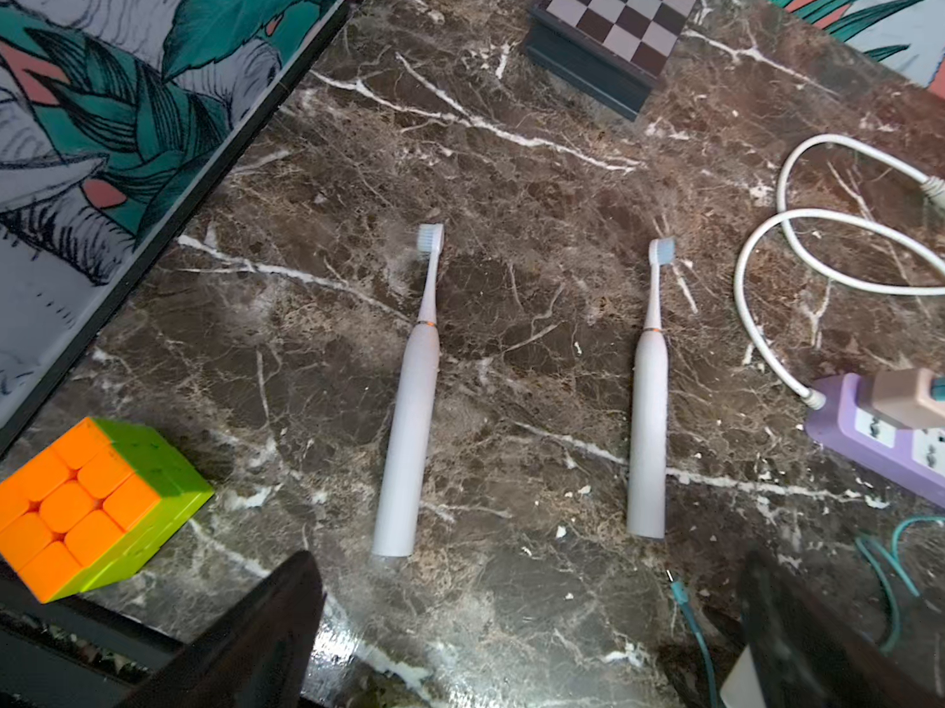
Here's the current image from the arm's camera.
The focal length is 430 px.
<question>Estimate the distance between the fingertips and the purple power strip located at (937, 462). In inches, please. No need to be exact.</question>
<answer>15 inches</answer>
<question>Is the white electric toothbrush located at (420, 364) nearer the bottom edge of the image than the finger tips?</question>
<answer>no</answer>
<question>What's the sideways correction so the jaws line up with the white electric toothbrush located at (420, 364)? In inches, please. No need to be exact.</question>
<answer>3 inches left</answer>
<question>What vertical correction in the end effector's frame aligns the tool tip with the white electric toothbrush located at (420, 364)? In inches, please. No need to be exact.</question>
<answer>2 inches down</answer>
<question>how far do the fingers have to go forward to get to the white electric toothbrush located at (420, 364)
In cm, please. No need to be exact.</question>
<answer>18 centimeters</answer>
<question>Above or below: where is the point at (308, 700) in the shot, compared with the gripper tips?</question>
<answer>below</answer>
